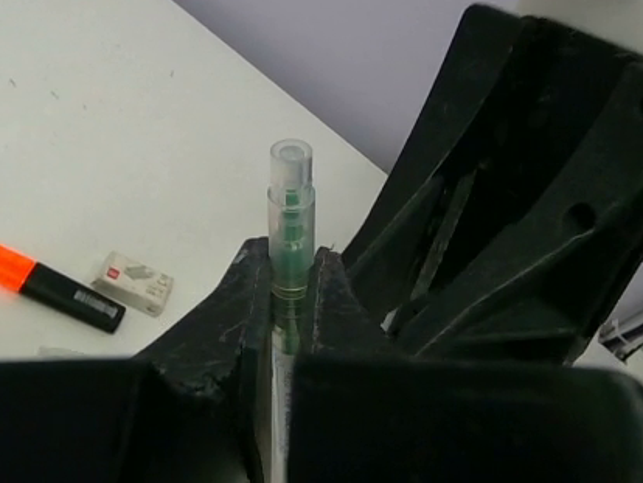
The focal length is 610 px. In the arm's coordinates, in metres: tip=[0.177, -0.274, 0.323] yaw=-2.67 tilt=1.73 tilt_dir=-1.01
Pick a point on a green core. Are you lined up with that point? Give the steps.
Green core: pixel (289, 202)
Where the gripper would land if lowered vertically: below the picture
Error right in the picture ≈ -0.015 m
Error up in the picture ≈ -0.014 m, ignoring height (the point only appears above the landing spot because of the viewpoint)
Picture right, in the arm's axes = (cos(yaw), sin(yaw)) = (cos(-2.67), sin(-2.67)) = (-0.891, -0.454)
Picture up, in the arm's axes = (-sin(yaw), cos(yaw)) = (0.454, -0.891)
Move = error right · picture right + error up · picture up = -0.015 · (-0.891, -0.454) + (-0.014) · (0.454, -0.891) = (0.007, 0.019) m
Goal = tip + move = (0.177, -0.274) + (0.007, 0.019) = (0.184, -0.255) m
Distance to move = √(0.007² + 0.019²) = 0.02025 m
Lined up (within 0.02 m)? 0.02025 ≥ 0.02, so no
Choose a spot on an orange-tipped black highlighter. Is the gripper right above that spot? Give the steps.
Orange-tipped black highlighter: pixel (48, 286)
Where the gripper would land if lowered vertically: below the picture
Error right in the picture ≈ -0.054 m
Error up in the picture ≈ 0.183 m
Picture right, in the arm's axes = (cos(yaw), sin(yaw)) = (cos(-2.67), sin(-2.67)) = (-0.891, -0.454)
Picture up, in the arm's axes = (-sin(yaw), cos(yaw)) = (0.454, -0.891)
Move = error right · picture right + error up · picture up = -0.054 · (-0.891, -0.454) + 0.183 · (0.454, -0.891) = (0.131, -0.139) m
Goal = tip + move = (0.177, -0.274) + (0.131, -0.139) = (0.308, -0.413) m
Distance to move = √(0.131² + (-0.139)²) = 0.191 m
Lined up (within 0.02 m)? 0.191 ≥ 0.02, so no
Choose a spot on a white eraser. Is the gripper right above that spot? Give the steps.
White eraser: pixel (131, 281)
Where the gripper would land if lowered vertically: below the picture
Error right in the picture ≈ 0.000 m
Error up in the picture ≈ 0.209 m
Picture right, in the arm's axes = (cos(yaw), sin(yaw)) = (cos(-2.67), sin(-2.67)) = (-0.891, -0.454)
Picture up, in the arm's axes = (-sin(yaw), cos(yaw)) = (0.454, -0.891)
Move = error right · picture right + error up · picture up = 0.000 · (-0.891, -0.454) + 0.209 · (0.454, -0.891) = (0.095, -0.186) m
Goal = tip + move = (0.177, -0.274) + (0.095, -0.186) = (0.272, -0.460) m
Distance to move = √(0.095² + (-0.186)²) = 0.209 m
Lined up (within 0.02 m)? 0.209 ≥ 0.02, so no
